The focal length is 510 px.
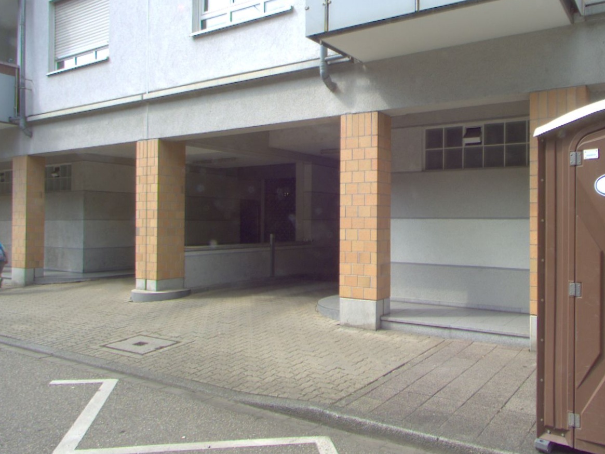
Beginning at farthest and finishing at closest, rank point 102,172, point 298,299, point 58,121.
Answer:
point 102,172, point 58,121, point 298,299

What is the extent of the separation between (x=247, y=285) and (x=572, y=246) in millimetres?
8544

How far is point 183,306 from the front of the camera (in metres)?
8.83

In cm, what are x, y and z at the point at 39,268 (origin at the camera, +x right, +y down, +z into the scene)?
(-588, 89, 1247)

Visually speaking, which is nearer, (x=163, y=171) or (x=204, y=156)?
(x=163, y=171)

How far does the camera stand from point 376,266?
21.9 ft

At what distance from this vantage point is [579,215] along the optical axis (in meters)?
2.95

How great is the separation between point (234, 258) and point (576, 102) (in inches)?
296

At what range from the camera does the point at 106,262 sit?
1378cm

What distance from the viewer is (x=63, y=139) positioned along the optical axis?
11392 millimetres

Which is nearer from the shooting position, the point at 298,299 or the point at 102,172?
the point at 298,299

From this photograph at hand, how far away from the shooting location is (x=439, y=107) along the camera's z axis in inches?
247

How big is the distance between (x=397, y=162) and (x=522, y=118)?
2.03 meters

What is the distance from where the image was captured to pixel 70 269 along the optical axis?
13.6m

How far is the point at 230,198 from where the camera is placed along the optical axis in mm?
17033

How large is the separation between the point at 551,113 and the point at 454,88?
1.22 m

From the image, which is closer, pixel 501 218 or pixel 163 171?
pixel 501 218

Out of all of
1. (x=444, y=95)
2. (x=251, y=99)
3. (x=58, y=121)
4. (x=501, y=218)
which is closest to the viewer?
(x=444, y=95)

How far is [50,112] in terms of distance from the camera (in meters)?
11.5

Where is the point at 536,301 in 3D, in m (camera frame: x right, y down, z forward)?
(3.18, 0.98, 6.62)

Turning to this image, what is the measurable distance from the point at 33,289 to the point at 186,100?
5.50 m

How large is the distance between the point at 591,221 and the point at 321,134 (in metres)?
8.28

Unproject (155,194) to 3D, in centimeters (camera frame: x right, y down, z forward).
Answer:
(-257, -58, 952)
